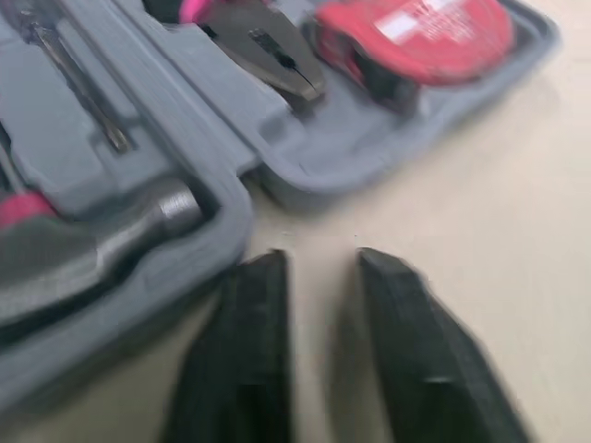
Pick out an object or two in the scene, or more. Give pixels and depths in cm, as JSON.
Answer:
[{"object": "tape measure", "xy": [416, 36], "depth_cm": 11.8}]

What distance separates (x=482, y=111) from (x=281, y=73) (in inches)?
3.03

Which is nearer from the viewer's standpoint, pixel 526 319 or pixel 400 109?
pixel 526 319

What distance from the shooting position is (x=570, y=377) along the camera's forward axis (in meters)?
0.088

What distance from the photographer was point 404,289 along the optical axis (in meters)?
0.077

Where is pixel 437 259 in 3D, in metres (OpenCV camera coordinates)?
(0.040, 0.011, 0.103)

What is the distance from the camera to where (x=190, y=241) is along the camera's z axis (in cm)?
8.1

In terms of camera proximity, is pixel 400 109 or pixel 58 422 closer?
pixel 58 422

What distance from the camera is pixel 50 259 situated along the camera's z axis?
7.9cm

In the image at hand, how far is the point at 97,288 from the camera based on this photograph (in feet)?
0.260

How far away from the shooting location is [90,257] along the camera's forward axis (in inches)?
3.18

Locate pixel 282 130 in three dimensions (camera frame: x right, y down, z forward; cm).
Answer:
(-0.4, -2.8, 11.3)

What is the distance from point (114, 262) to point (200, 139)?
0.038 meters

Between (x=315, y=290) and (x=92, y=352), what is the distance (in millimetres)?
52

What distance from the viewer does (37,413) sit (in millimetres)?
80

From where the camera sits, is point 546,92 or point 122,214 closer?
point 122,214

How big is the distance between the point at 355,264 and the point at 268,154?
39mm

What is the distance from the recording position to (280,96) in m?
0.112
